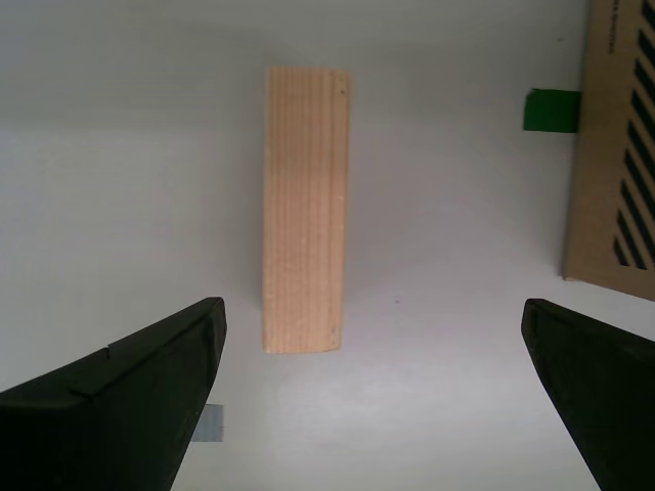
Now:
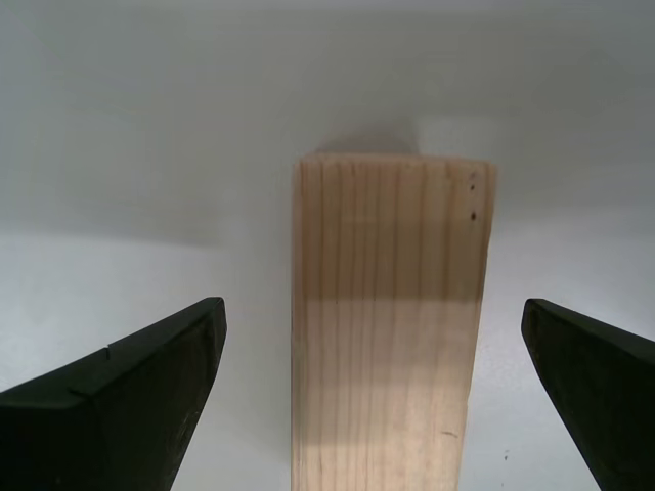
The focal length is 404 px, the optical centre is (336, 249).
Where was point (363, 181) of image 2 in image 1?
[296, 81]
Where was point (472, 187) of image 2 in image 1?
[341, 85]
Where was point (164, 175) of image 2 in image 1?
[182, 115]
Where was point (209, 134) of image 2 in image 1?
[211, 92]
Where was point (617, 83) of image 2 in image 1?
[435, 72]
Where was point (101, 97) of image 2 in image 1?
[147, 69]
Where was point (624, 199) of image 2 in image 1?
[447, 136]
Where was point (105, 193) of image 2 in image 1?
[145, 126]
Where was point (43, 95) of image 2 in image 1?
[112, 66]
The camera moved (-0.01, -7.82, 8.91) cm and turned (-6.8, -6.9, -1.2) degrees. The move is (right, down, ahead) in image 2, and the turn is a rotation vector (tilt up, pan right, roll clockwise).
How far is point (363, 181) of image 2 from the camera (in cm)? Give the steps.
Match in image 1: (296, 81)
Lens distortion: small
Corrected for the turn = (296, 81) rotated by (6.8, 6.9, 1.2) degrees = (348, 22)
Disparity in y = 22 − 181 = -159 px
Pixels from centre = 22 − 249 = -227 px
Depth = (focal length × move down − pixels from centre × move ahead) ÷ disparity = (404 × (-7.82) − (-227) × 8.91) ÷ (-159) = (-3159.28 − (-2022.57)) ÷ (-159) = -1136.71 ÷ (-159) = 7.1 cm
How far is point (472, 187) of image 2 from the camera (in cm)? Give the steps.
Match in image 1: (341, 85)
Lens distortion: small
Corrected for the turn = (341, 85) rotated by (6.8, 6.9, 1.2) degrees = (396, 25)
Disparity in y = 25 − 187 = -162 px
Pixels from centre = 25 − 249 = -224 px
Depth = (focal length × move down − pixels from centre × move ahead) ÷ disparity = (404 × (-7.82) − (-224) × 8.91) ÷ (-162) = (-3159.28 − (-1995.84)) ÷ (-162) = -1163.44 ÷ (-162) = 7.2 cm
